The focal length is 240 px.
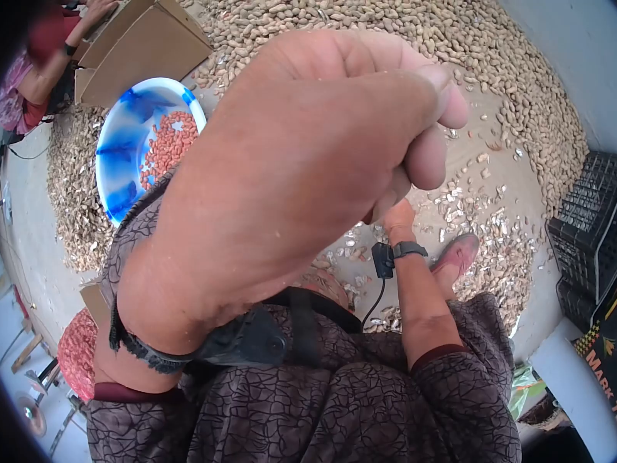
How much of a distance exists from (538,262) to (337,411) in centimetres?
82.4

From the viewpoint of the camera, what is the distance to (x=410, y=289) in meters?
0.335

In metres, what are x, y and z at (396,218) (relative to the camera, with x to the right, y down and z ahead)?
(0.167, -0.024, 0.430)

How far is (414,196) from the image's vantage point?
1.715 feet

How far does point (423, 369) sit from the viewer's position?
0.727 feet

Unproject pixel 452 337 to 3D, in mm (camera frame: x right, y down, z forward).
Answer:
(184, 141, 245)

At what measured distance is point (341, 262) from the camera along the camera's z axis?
0.572 m

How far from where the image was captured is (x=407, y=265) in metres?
0.368

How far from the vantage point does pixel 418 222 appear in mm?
535

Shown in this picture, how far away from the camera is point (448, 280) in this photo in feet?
1.544

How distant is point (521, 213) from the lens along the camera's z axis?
483 mm

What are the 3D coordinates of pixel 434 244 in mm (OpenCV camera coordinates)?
(320, 32, 544)

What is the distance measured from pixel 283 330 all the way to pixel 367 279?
0.327 metres

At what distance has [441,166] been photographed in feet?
0.210

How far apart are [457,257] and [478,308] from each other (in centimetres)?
17.9
